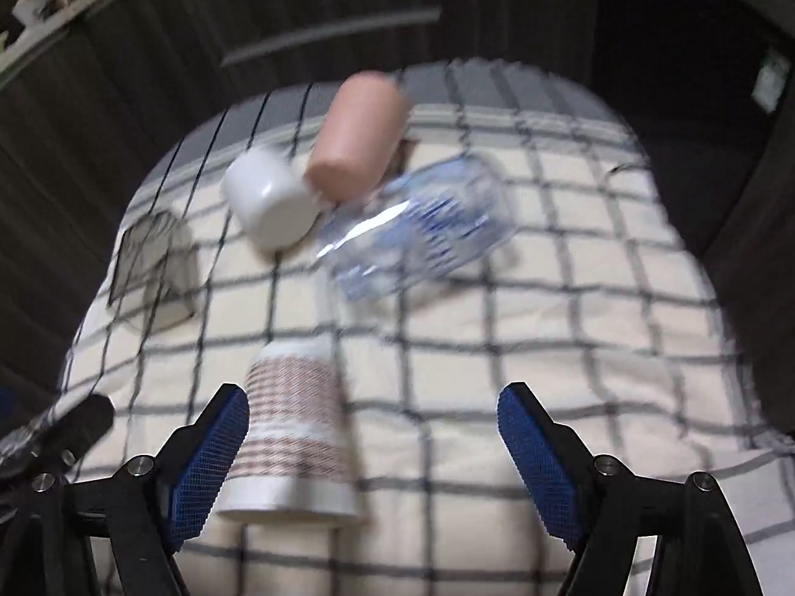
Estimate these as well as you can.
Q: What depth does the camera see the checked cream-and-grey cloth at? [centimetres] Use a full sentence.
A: Seen from the camera, the checked cream-and-grey cloth lies at a depth of 22.5 cm.
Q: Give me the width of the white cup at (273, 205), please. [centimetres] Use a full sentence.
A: The white cup at (273, 205) is roughly 5.8 cm across.
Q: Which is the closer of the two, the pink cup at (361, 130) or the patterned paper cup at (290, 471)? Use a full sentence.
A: Of the pink cup at (361, 130) and the patterned paper cup at (290, 471), the one in front from the camera's view is the patterned paper cup.
